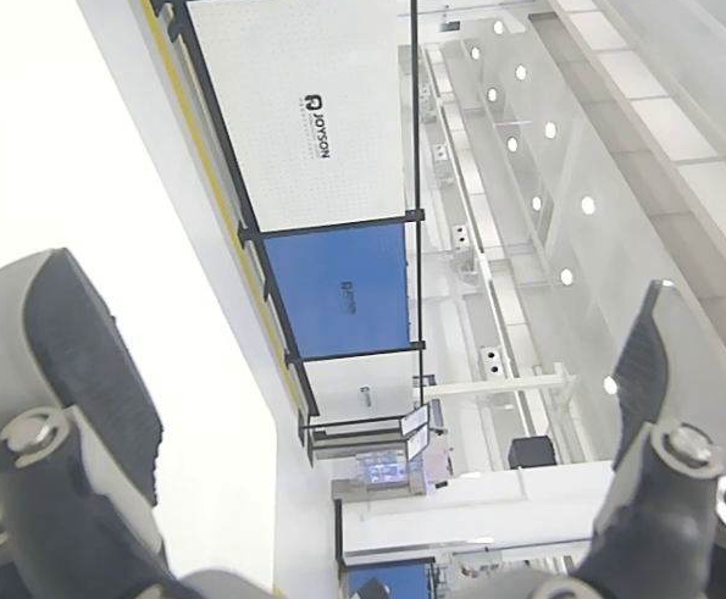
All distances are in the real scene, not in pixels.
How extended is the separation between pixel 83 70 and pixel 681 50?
545.0 cm

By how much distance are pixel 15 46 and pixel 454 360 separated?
5.808 meters

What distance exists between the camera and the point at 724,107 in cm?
425.7

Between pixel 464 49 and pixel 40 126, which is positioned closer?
pixel 40 126

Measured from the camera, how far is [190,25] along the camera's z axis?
206.5cm

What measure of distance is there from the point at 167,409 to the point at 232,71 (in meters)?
1.992

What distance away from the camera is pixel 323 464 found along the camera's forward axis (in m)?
4.891

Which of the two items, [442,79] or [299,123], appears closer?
[299,123]

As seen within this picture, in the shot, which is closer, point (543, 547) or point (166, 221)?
point (166, 221)

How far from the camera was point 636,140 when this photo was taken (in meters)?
5.023

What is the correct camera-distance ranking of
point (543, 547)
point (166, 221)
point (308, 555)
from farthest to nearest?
point (543, 547), point (308, 555), point (166, 221)

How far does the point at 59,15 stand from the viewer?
385 mm

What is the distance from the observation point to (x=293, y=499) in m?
3.716

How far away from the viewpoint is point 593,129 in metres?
5.316

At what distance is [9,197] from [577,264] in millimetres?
6158

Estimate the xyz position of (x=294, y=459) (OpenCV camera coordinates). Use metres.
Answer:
(-0.471, 1.086, 3.901)

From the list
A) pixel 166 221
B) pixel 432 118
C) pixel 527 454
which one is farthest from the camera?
pixel 432 118

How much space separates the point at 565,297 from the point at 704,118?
2.367 metres

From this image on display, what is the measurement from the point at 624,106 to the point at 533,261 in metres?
2.199

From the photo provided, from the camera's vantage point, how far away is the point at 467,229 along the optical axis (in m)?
6.512

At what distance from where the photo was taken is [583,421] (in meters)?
5.764

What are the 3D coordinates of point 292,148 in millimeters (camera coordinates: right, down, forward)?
(-326, -702, 2493)

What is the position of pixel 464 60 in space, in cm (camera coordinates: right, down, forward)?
(138.2, -326.4, 722.8)
